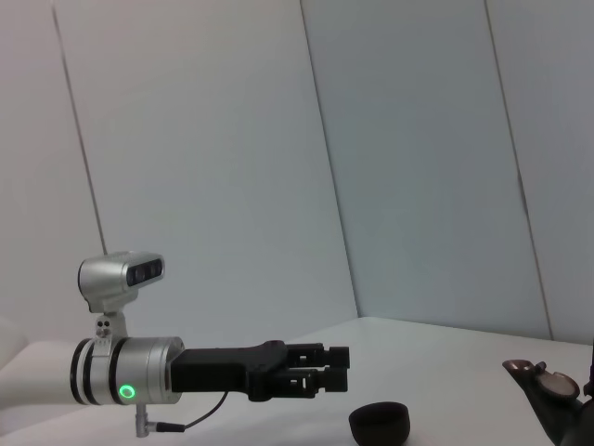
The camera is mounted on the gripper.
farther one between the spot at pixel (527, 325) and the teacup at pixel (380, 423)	The spot at pixel (527, 325)
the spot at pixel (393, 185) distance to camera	86.8 cm
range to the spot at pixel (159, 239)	83.1 cm
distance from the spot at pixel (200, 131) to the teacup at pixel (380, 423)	55.0 cm
